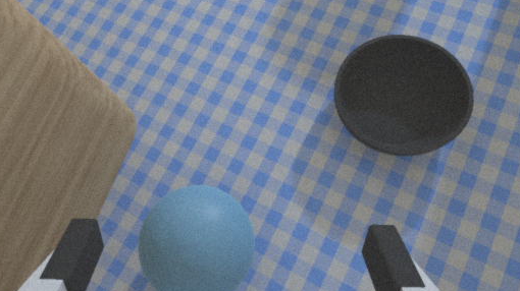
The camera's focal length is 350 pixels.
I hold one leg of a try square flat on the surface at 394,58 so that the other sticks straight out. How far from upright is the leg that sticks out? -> About 50 degrees
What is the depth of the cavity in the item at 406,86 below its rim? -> About 2.0 cm
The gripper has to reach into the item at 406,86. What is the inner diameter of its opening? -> About 7.3 cm
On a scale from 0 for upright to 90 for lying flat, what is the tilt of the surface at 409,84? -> About 90 degrees
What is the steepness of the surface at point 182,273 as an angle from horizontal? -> About 25 degrees
